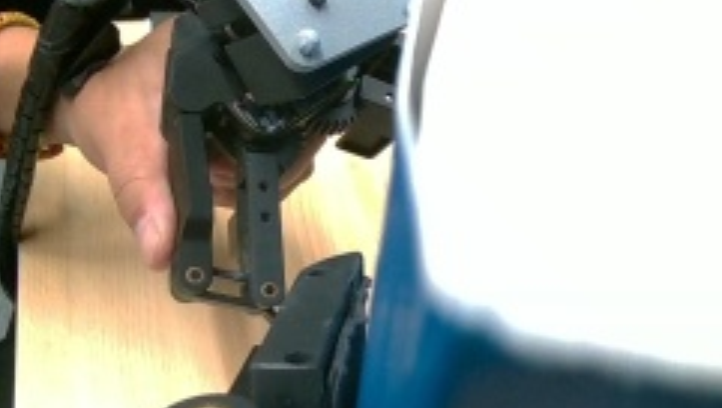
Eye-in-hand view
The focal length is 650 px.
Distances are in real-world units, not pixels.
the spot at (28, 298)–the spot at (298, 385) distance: 10.9 inches
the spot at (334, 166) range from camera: 15.7 inches
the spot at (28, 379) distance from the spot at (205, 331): 2.9 inches
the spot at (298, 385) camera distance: 3.0 inches
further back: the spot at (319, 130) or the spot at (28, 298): the spot at (28, 298)
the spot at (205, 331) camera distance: 12.1 inches
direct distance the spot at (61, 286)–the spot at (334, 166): 6.3 inches
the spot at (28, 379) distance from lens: 11.1 inches
